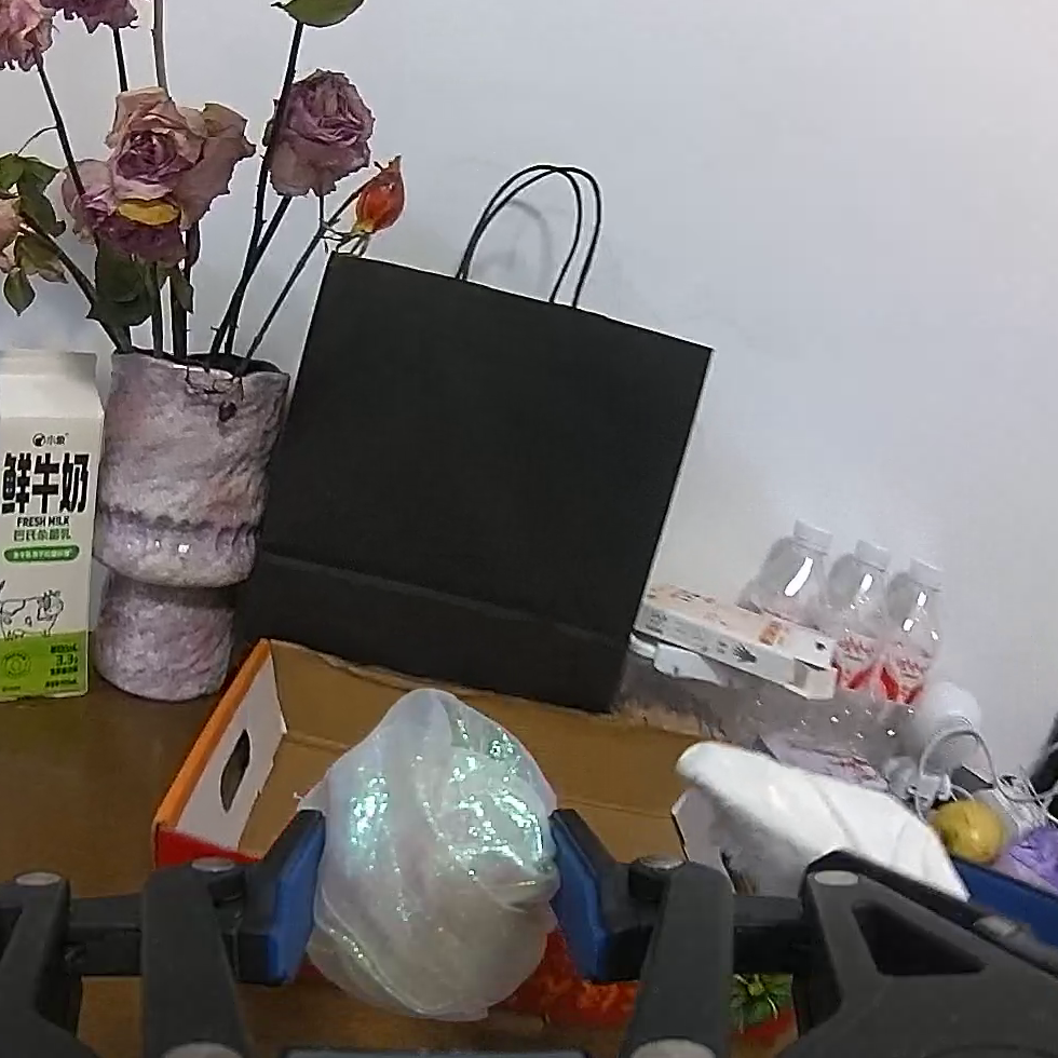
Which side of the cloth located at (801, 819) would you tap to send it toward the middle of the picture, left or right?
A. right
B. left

A

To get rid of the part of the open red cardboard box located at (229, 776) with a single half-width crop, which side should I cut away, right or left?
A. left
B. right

A

